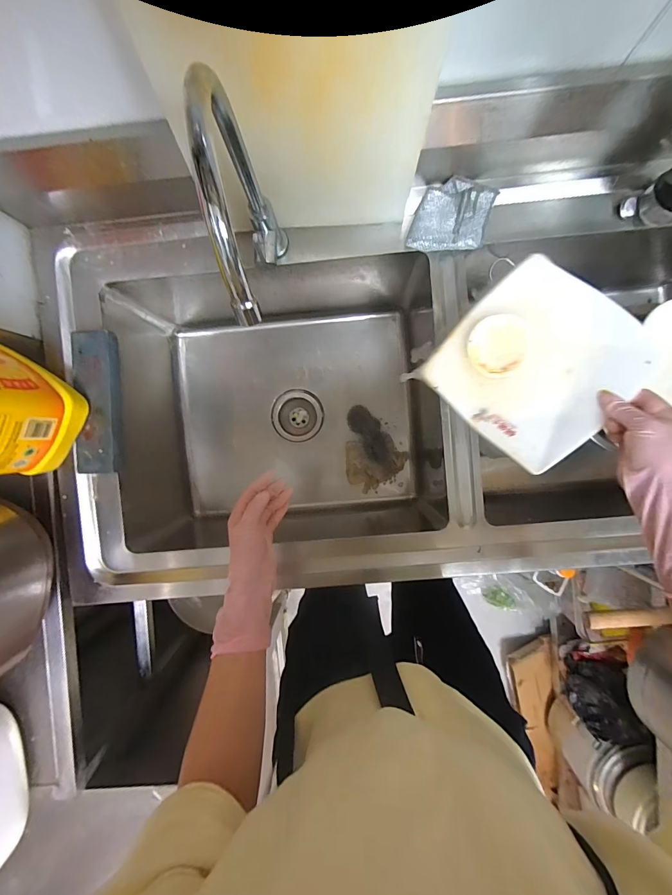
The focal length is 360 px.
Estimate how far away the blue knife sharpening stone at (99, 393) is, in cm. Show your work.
Opposite edges: (94, 330), (100, 474)
Physical size ≈ 21.0 cm
Size in pixels = √((100 − 94)² + (474 − 330)²) = 144 px
Depth = focal length × physical size / size in pixels = 360 × 21.0 / 144 = 52.5 cm
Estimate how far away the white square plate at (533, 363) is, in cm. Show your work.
Opposite edges: (606, 296), (477, 432)
Physical size ≈ 22.7 cm
Size in pixels = √((606 − 477)² + (432 − 296)²) = 187 px
Depth = focal length × physical size / size in pixels = 360 × 22.7 / 187 = 43.7 cm
